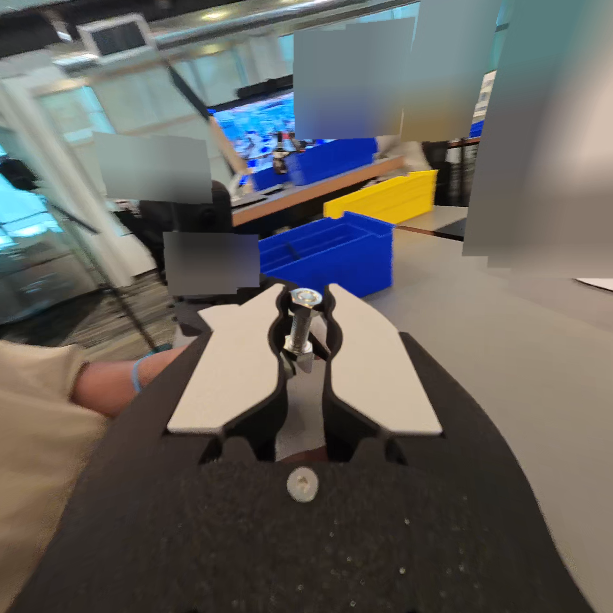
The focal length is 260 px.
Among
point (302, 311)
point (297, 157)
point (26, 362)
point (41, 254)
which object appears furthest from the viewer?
point (41, 254)

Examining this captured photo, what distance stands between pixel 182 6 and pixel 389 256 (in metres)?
4.916

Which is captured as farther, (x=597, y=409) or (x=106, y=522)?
(x=597, y=409)

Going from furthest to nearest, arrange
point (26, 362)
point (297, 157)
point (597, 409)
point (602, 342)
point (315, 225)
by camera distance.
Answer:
1. point (297, 157)
2. point (315, 225)
3. point (26, 362)
4. point (602, 342)
5. point (597, 409)

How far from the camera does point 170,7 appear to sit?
3156 millimetres

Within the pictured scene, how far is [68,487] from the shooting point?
23.4 cm

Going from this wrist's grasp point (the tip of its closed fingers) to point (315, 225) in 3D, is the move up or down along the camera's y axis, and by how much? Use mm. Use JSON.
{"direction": "up", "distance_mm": 164}

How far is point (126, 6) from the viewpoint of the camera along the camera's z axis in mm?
2997

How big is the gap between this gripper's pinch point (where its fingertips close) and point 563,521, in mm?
202

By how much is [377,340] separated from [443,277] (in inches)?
15.03

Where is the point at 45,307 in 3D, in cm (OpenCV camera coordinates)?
(-367.8, 1.6, 362.8)

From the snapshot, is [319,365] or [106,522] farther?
[319,365]

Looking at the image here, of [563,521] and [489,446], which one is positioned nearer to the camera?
[489,446]

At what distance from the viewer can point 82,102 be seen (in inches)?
142.74

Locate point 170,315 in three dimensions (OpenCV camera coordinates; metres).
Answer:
(-1.425, 0.095, 2.692)

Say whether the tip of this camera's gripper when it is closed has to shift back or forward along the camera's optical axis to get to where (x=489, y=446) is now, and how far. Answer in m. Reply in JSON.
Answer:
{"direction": "back", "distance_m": 0.084}

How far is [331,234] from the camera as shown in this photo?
22.24 inches

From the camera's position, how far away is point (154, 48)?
314.2 cm

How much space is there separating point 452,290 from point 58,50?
4.919 meters

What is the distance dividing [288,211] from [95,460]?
806 mm

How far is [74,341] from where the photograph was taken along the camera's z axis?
2844 millimetres

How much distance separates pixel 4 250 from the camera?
333.4 cm

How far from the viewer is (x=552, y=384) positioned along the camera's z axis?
8.60 inches

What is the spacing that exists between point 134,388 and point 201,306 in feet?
0.679

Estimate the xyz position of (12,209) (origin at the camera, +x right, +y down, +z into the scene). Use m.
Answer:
(-3.884, -1.279, 3.395)

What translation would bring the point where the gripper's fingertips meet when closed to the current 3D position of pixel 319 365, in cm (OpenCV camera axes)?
(1.6, 8.3, 17.6)

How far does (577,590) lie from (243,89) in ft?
13.733
